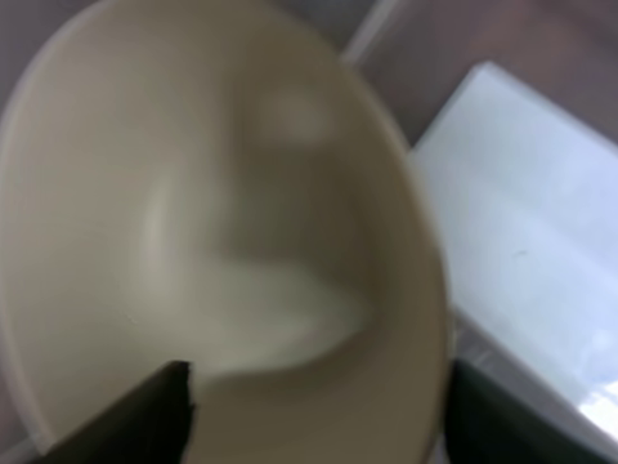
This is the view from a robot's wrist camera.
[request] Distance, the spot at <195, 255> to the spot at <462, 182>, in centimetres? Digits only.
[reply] 10.9
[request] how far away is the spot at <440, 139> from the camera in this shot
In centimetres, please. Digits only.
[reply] 14.3
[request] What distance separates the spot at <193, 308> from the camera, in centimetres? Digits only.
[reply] 17.4
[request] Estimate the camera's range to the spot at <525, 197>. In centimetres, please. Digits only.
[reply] 13.4
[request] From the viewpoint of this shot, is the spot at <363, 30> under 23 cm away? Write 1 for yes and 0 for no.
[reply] 1
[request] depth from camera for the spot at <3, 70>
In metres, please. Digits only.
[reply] 0.249
